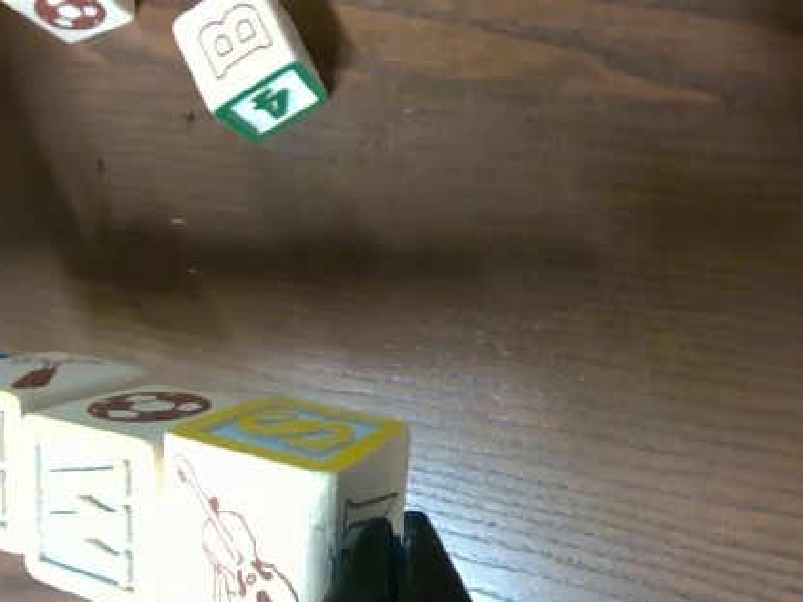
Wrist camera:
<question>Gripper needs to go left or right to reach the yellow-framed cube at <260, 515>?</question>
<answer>I'd say left.</answer>
